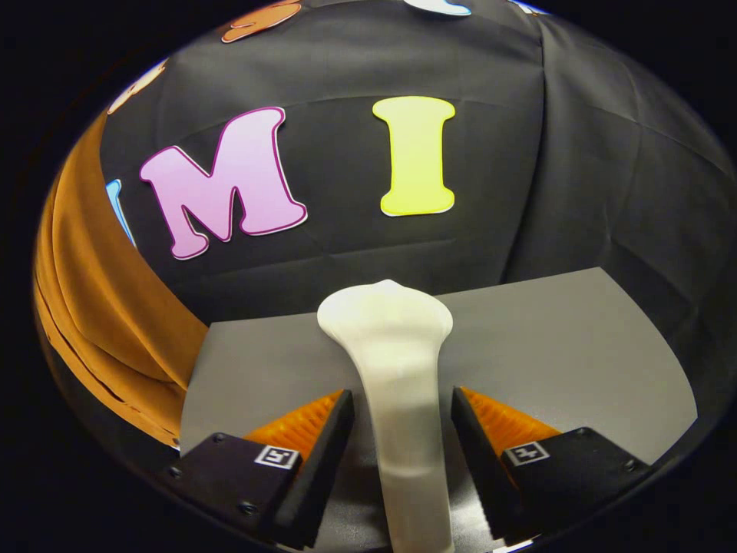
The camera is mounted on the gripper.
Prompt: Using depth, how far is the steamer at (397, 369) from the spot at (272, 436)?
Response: 4.2 in

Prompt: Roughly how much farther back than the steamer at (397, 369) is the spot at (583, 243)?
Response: 12.6 in

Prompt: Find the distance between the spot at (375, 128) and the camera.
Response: 16.9 in

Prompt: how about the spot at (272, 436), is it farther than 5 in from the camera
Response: no

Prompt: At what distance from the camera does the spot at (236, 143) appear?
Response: 15.5 in

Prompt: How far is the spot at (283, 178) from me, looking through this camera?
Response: 18.6 in

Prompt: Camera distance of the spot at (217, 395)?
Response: 7.3 in

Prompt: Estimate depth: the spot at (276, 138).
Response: 16.2 in

